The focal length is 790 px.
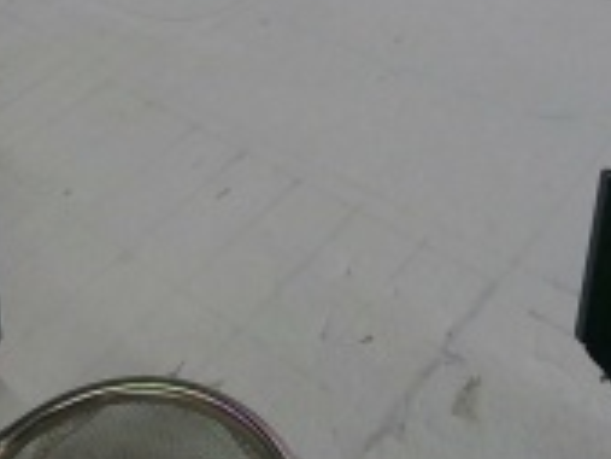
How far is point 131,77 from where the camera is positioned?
0.251 m

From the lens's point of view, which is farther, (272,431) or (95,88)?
(95,88)

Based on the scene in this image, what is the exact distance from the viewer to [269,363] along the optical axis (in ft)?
0.579

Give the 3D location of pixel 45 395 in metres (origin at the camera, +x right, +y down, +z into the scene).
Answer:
(-0.058, 0.037, 0.171)

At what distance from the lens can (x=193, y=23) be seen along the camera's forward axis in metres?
0.272

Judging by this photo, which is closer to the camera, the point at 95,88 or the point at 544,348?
the point at 544,348

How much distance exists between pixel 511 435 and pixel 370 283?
0.046 metres

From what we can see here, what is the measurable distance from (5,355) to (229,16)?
148mm

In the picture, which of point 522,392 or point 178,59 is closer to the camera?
point 522,392

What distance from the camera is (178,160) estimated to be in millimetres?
223

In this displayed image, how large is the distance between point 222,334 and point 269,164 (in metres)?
0.059

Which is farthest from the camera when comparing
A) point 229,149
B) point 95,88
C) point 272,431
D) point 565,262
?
point 95,88

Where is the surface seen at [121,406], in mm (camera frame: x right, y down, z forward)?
(-40, 39, 169)

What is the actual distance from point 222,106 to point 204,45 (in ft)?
0.114

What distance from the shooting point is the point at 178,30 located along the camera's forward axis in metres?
0.268

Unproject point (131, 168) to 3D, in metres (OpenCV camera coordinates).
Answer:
(-0.050, -0.018, 0.221)

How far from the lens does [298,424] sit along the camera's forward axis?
0.545 feet

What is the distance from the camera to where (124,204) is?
8.31 inches

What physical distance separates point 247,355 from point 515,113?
0.360 feet

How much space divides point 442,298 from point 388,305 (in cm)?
1.3

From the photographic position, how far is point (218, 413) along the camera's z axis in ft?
0.544

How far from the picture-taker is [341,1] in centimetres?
27.8

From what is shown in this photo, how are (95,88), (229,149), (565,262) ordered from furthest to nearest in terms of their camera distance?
(95,88)
(229,149)
(565,262)
